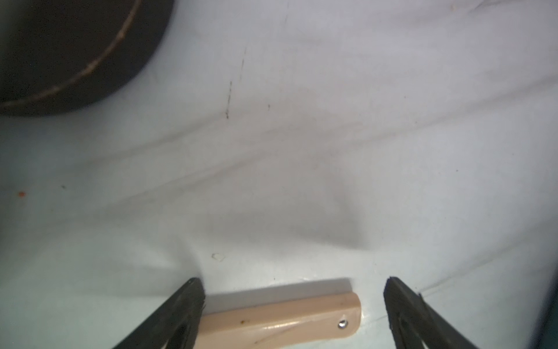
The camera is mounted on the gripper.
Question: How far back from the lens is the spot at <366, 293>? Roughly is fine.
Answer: 0.11 meters from the camera.

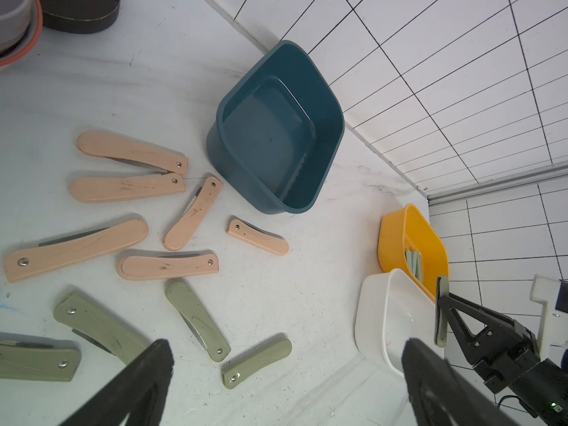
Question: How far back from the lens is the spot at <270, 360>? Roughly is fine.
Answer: 0.31 meters from the camera.

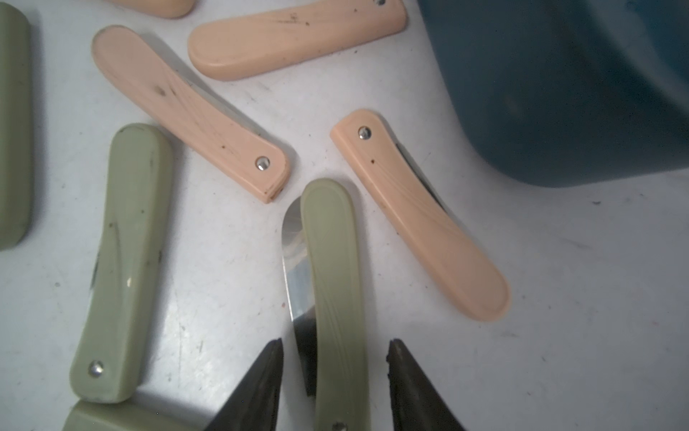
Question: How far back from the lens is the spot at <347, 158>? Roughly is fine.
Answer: 0.10 meters from the camera.

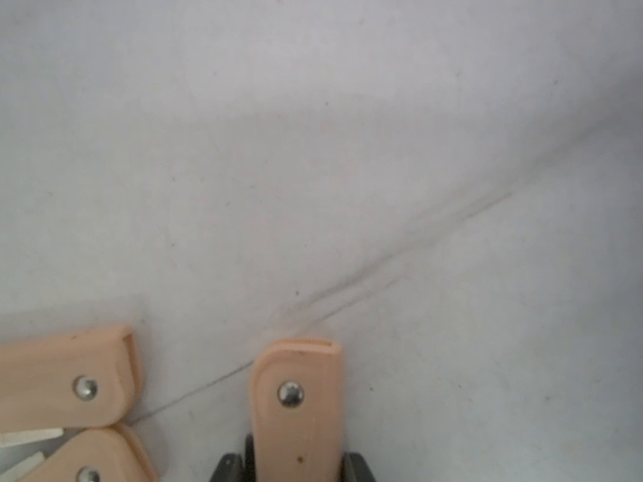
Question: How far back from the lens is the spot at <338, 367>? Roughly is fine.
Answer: 0.08 meters from the camera.

